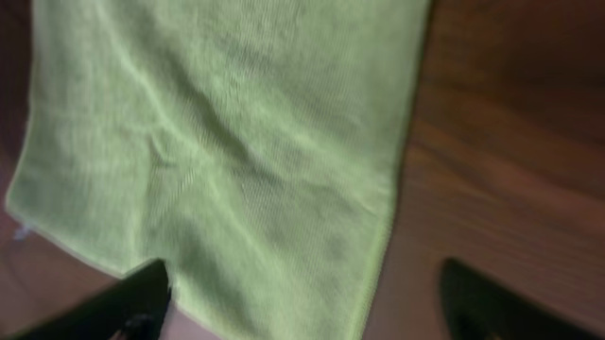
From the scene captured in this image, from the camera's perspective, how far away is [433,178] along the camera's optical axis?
0.18m

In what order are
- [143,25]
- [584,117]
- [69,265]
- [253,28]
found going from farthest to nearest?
[69,265] → [143,25] → [253,28] → [584,117]

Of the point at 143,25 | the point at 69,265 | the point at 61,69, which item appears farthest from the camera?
the point at 69,265

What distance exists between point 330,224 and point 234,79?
4.56 inches

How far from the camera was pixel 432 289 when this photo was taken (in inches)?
7.55

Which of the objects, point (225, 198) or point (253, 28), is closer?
point (253, 28)

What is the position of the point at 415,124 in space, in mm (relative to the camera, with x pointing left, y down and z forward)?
(-68, -26, 180)

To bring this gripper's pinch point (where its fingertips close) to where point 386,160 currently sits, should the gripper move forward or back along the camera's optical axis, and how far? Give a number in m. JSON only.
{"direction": "forward", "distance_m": 0.093}

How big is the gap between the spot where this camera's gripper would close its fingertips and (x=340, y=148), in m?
0.11

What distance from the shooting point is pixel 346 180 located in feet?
0.64

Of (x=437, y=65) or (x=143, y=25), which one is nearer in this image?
(x=437, y=65)

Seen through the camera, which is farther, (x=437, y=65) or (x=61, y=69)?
(x=61, y=69)

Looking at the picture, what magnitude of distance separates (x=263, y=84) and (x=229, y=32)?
0.136 ft

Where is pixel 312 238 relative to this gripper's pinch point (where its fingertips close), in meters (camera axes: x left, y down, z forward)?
(-0.009, 0.013, 0.114)

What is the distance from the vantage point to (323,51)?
0.19 metres

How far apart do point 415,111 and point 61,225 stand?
12.22 inches

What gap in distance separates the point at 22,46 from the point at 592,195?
414 millimetres

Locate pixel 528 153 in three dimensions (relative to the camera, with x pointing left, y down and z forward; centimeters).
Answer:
(-12.5, -0.8, 16.6)

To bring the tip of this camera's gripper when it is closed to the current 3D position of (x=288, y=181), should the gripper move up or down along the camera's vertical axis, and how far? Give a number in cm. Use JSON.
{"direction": "up", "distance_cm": 2.6}

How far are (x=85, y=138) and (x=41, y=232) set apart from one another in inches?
4.45

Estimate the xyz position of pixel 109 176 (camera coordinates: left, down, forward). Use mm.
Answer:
(156, 6, 250)

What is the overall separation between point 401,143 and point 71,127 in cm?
26.1

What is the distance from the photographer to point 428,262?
0.19 meters

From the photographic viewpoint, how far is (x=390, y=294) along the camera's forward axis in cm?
20.0

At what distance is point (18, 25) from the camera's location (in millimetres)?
251

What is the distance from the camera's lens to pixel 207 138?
21.9cm

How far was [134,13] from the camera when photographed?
0.22m
